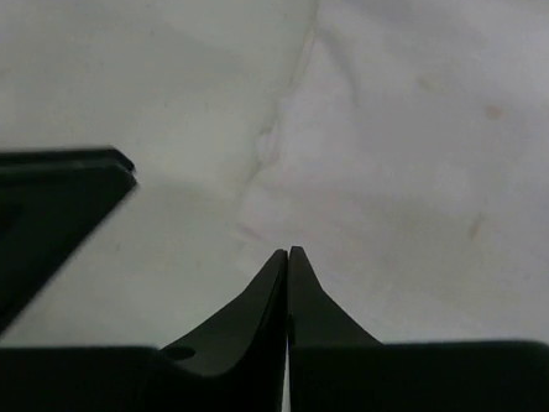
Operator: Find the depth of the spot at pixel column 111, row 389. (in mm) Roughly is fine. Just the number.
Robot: 33
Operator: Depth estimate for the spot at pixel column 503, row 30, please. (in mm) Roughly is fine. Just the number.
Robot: 216
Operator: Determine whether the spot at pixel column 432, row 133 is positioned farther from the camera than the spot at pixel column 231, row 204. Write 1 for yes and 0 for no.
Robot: 0
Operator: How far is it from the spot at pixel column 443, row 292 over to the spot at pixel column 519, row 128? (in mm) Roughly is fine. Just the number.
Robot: 88
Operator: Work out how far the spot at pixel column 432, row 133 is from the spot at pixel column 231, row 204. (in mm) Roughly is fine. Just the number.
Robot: 121
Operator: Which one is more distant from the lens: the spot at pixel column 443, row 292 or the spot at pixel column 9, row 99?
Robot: spot at pixel column 9, row 99
